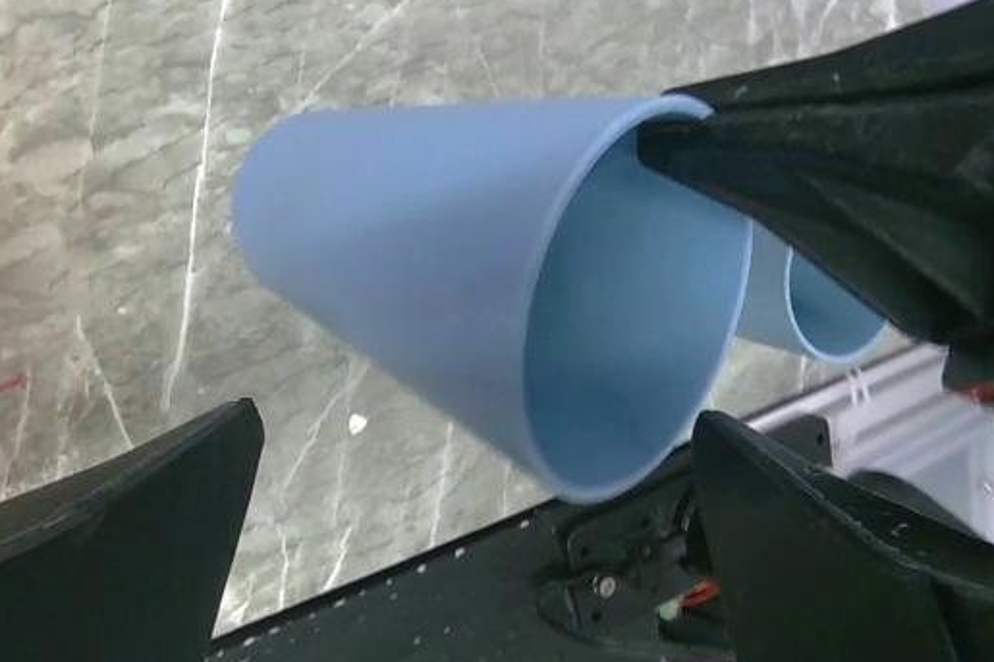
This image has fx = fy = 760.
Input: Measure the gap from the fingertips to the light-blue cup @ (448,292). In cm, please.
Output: 2.7
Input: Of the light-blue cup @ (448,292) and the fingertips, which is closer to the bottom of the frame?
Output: the fingertips
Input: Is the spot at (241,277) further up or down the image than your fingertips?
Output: up
